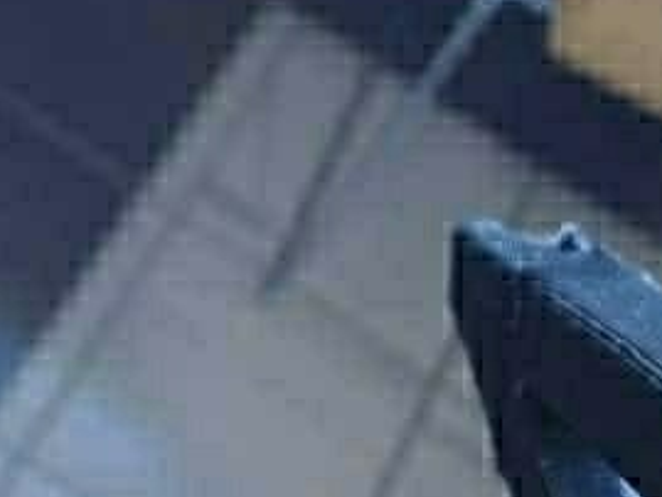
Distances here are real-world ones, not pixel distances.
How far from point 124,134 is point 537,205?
423mm

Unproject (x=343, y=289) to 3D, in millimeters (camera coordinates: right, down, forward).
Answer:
(11, 38, 1545)

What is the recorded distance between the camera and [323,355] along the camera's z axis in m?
1.51

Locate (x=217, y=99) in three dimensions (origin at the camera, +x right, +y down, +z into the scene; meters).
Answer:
(-0.110, -0.145, 1.585)

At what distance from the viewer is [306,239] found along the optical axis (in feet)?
5.08

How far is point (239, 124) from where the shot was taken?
158.1 centimetres

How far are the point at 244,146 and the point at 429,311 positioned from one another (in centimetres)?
23.6

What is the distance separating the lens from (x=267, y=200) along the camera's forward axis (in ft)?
5.10

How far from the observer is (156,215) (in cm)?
151.0

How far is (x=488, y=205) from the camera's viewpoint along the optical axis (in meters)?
1.64

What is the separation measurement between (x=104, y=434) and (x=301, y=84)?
0.42m

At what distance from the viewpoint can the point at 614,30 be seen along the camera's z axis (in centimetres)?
108.2

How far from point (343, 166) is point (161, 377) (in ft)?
0.97

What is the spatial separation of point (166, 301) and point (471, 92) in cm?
41.5

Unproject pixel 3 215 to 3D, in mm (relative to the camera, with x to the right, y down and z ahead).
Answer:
(-295, -30, 1461)

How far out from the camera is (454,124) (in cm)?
166.3

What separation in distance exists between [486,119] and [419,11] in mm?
135

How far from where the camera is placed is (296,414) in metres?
1.48
